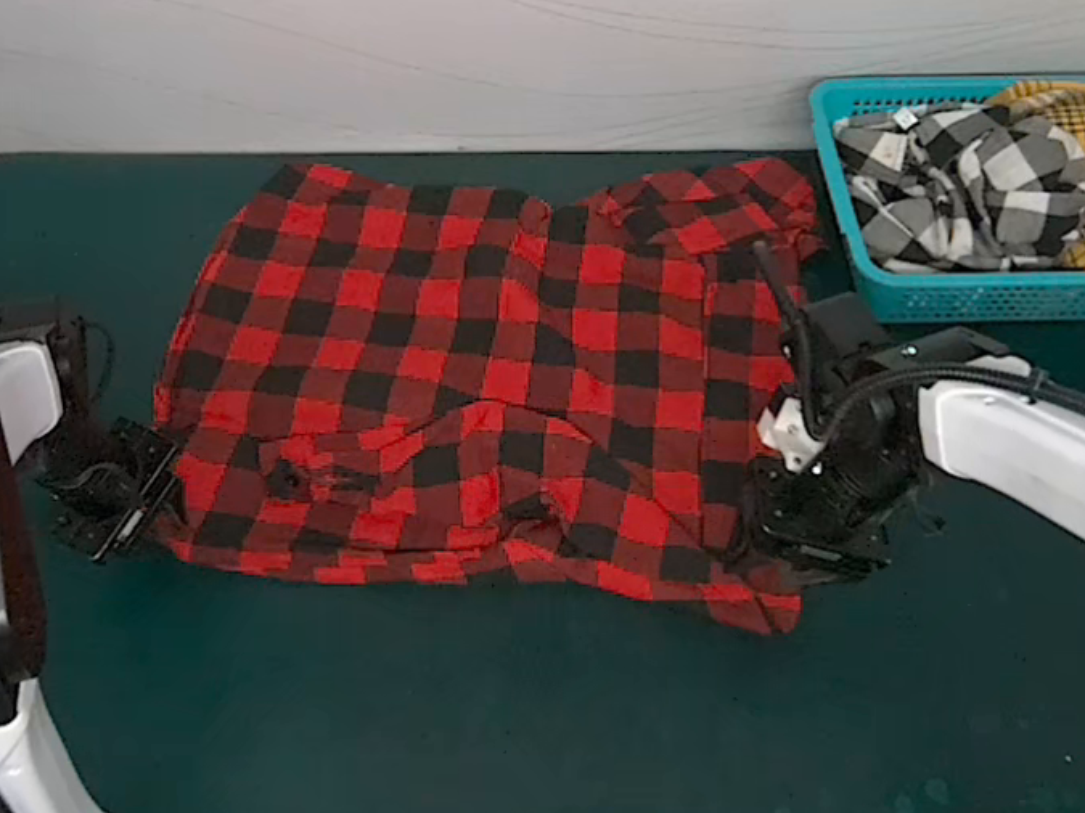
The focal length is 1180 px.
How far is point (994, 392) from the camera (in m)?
0.640
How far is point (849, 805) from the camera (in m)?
0.829
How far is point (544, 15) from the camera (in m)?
1.155
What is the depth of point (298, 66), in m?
1.197
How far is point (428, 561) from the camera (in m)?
0.921
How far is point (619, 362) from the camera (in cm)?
107.5
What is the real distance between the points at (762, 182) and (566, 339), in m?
0.278
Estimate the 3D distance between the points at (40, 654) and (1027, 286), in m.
0.863
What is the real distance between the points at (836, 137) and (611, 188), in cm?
22.5
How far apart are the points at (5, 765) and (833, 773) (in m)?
0.574
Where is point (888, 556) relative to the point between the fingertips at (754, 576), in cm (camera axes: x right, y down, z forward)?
7.7, -3.4, -7.5
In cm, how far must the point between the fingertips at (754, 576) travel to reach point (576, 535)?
13.9
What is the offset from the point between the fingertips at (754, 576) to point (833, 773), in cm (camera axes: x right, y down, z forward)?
4.5, 12.9, -5.1
